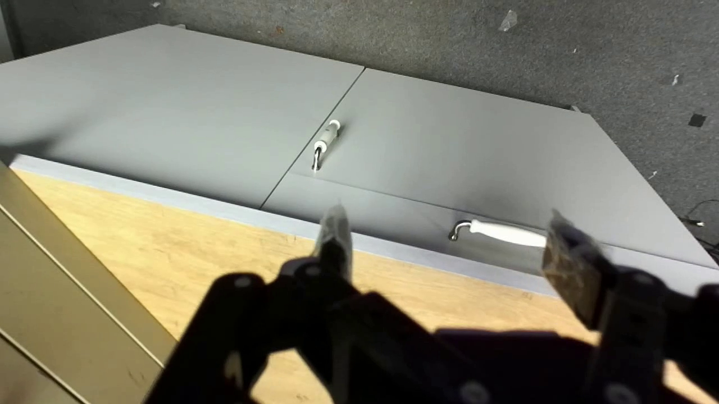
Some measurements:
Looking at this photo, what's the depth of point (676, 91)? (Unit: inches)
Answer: roughly 41.6 in
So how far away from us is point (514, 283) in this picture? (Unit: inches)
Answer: roughly 14.2 in
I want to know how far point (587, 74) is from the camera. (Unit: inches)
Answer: roughly 42.1 in
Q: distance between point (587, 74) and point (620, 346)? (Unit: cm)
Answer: roughly 117.7 cm
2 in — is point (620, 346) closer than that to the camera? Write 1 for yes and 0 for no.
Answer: 0
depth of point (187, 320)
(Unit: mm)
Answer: roughly 525 mm
